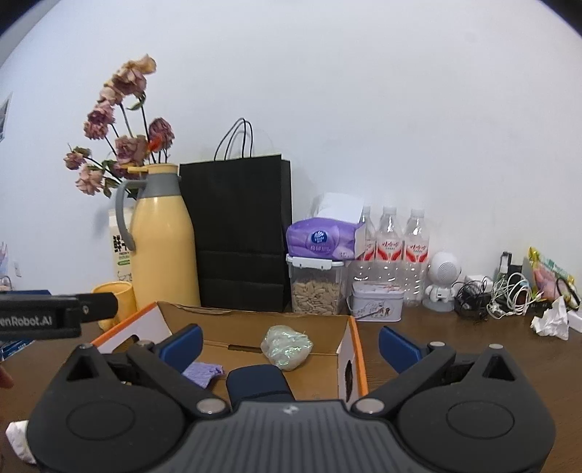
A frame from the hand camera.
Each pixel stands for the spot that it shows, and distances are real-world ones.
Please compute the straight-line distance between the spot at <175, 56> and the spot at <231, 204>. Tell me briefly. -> Approximately 54.1 centimetres.
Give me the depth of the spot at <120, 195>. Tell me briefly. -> I'd estimate 38.3 centimetres.
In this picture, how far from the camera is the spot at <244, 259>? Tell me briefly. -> Looks like 56.0 centimetres.
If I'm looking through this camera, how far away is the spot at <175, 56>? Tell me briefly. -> Around 57.7 centimetres.
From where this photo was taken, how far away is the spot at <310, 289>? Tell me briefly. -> I'd say 52.6 centimetres.
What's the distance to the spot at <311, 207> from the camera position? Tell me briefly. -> Roughly 57.9 centimetres from the viewpoint.
